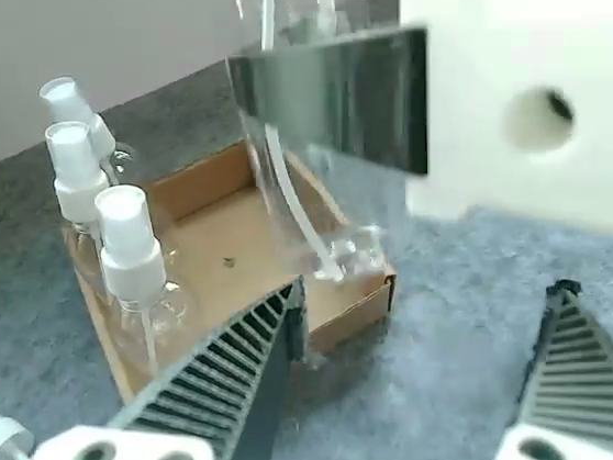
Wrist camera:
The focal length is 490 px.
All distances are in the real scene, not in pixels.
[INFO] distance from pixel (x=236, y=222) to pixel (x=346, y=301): 104 millimetres
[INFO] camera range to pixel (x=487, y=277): 312 millimetres
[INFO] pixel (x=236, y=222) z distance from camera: 361 millimetres
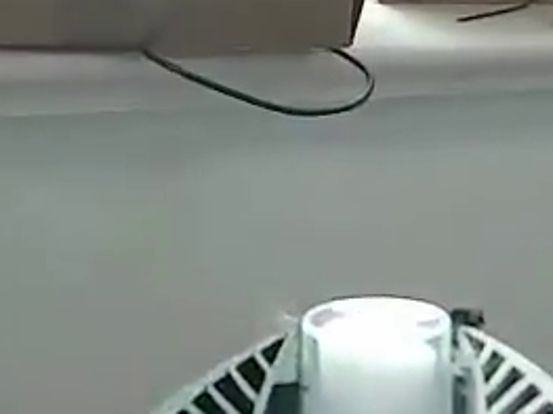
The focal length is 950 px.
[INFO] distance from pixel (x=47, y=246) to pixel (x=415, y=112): 195 millimetres
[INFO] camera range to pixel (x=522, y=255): 562 millimetres
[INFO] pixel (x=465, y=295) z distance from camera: 564 millimetres
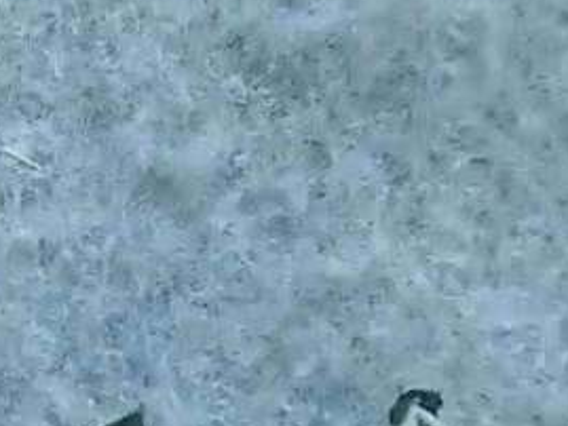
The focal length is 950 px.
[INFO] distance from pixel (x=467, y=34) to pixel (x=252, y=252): 41 millimetres
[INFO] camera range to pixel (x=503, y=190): 132 millimetres
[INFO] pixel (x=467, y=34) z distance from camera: 135 millimetres
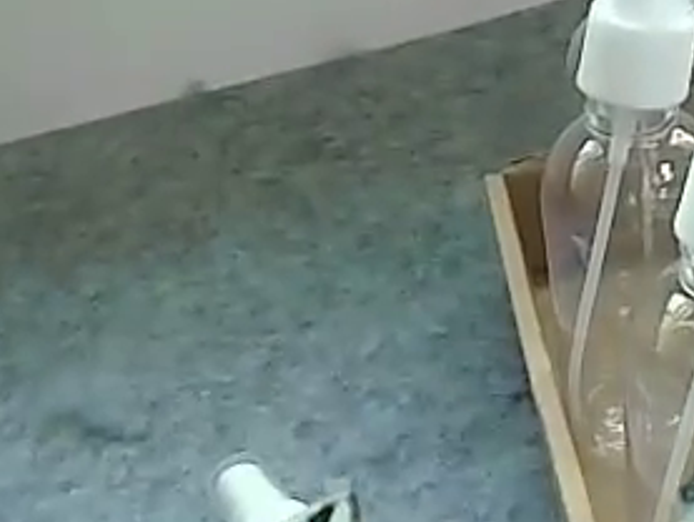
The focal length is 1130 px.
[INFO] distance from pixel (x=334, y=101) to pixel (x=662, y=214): 235 millimetres
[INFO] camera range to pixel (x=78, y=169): 463 millimetres
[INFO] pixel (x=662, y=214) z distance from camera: 246 millimetres
